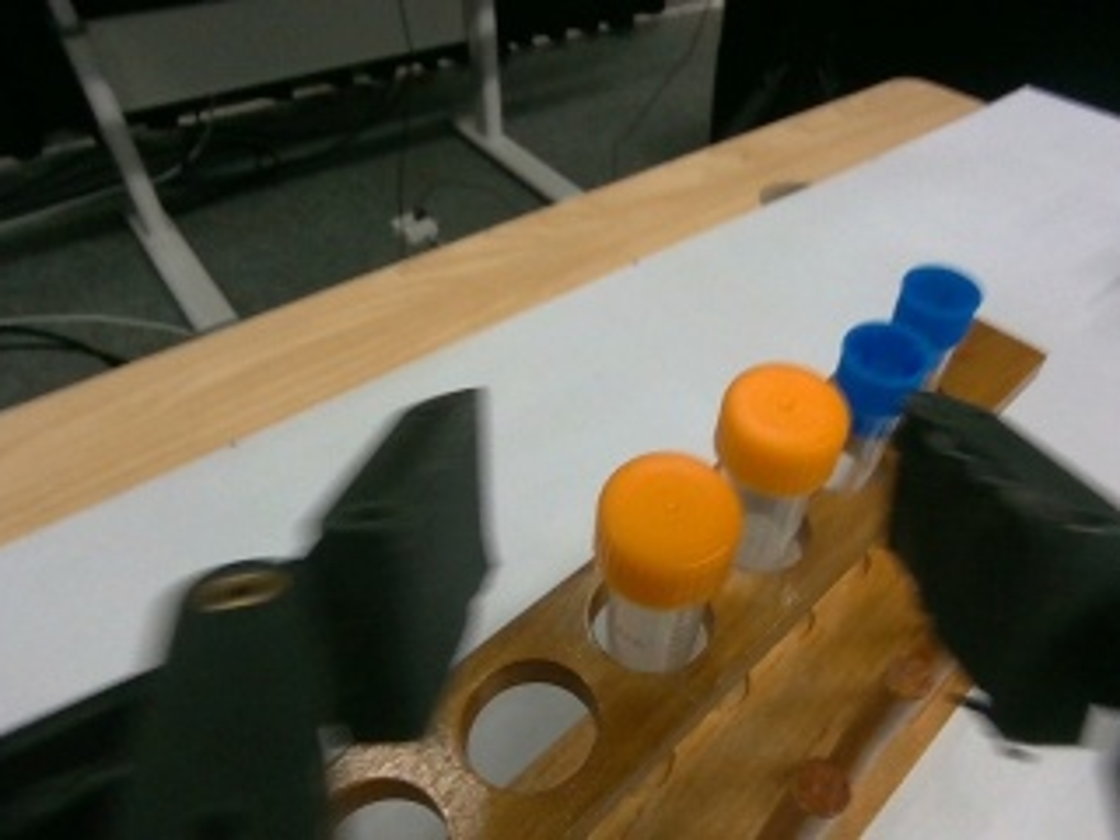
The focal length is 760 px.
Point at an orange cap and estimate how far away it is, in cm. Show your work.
Pixel: (666, 533)
Edges: (668, 453), (668, 607)
Size in pixels = 607 − 453 = 154 px
Real size ≈ 2.2 cm
Distance from the camera = focal length × real size / size in pixels = 760 × 2.2 / 154 = 10.9 cm
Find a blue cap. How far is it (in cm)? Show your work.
Pixel: (883, 355)
Edges: (865, 432), (894, 327)
Size in pixels = √((894 − 865)² + (432 − 327)²) = 109 px
Real size ≈ 2.1 cm
Distance from the camera = focal length × real size / size in pixels = 760 × 2.1 / 109 = 14.6 cm
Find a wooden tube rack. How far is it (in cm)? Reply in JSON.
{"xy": [761, 743], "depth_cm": 19.5}
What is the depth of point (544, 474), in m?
0.278
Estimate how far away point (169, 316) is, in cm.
129.8
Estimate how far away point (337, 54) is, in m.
1.521
